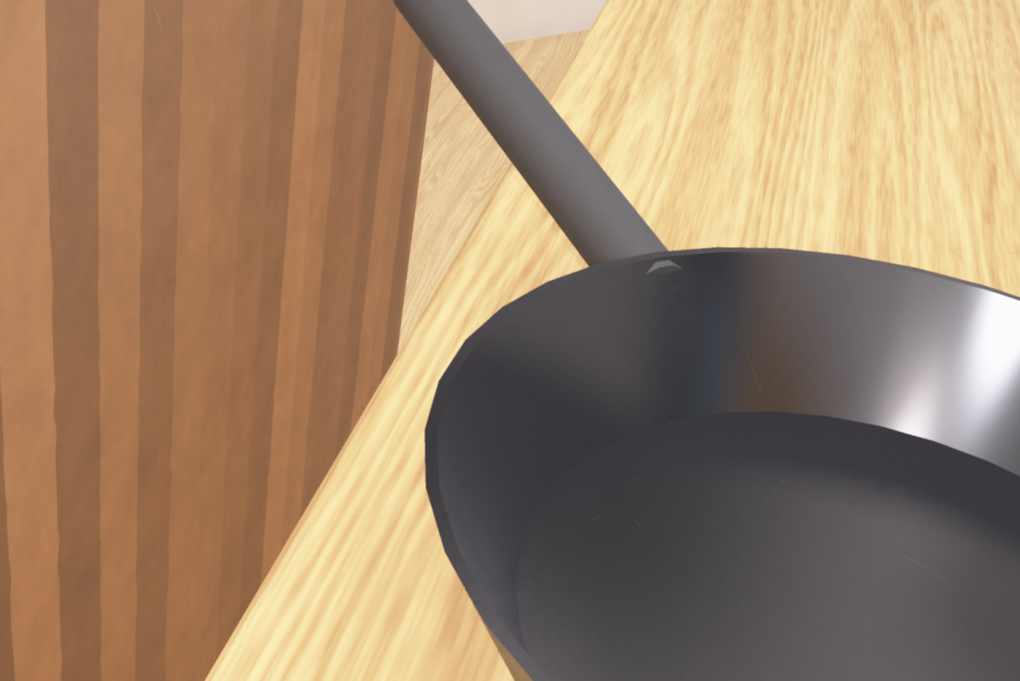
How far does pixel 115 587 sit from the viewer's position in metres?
1.065

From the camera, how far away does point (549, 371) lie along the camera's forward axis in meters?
0.380

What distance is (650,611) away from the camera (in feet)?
1.116

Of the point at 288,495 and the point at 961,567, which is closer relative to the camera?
the point at 961,567

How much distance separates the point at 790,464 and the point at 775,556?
0.141 feet

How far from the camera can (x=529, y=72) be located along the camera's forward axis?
315.4 centimetres

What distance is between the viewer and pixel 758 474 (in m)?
0.395

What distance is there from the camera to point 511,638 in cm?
26.6

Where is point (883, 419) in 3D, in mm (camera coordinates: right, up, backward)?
(112, -24, -426)

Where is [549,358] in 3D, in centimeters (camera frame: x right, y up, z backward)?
(1.1, -0.5, -38.0)

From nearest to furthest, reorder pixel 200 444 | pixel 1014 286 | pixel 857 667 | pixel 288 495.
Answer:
pixel 857 667
pixel 1014 286
pixel 200 444
pixel 288 495

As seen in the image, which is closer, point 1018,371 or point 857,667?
point 857,667

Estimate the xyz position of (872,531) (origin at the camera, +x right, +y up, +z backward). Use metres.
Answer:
(0.097, -0.051, -0.380)

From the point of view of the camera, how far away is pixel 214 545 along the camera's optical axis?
1.291m

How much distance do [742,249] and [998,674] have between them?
14.3 centimetres

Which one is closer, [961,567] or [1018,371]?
[961,567]

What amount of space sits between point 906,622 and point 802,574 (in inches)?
1.09

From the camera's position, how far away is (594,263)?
421 mm

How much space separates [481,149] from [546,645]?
2.479 m

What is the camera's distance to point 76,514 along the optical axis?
0.957 m

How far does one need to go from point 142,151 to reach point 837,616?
26.73 inches

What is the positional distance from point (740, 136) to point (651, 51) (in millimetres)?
99

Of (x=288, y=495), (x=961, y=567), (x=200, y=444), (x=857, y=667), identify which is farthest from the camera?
(x=288, y=495)
